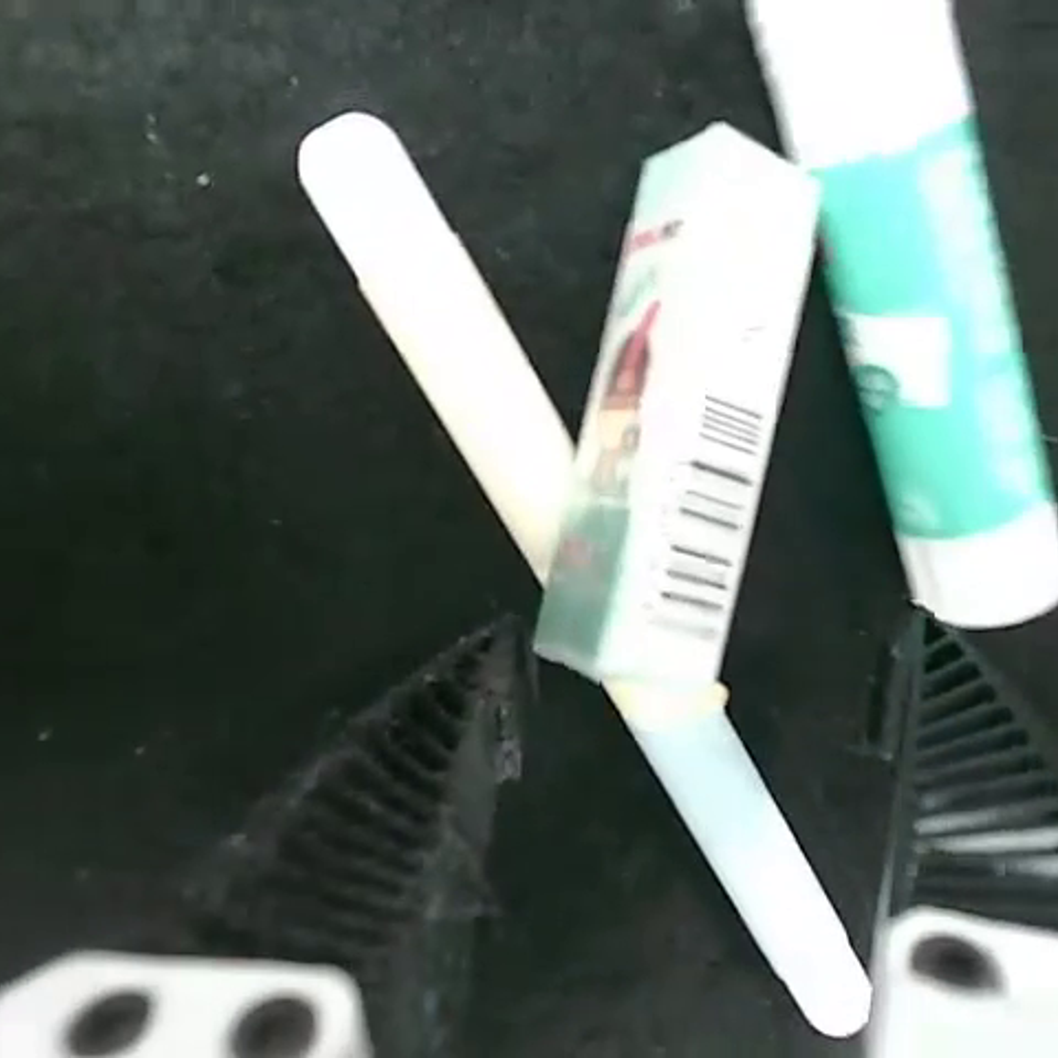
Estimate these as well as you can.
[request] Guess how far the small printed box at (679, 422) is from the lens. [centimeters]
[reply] About 10.4 centimeters
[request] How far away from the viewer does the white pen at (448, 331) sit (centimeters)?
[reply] About 11.4 centimeters
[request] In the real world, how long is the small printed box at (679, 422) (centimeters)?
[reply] About 5.8 centimeters
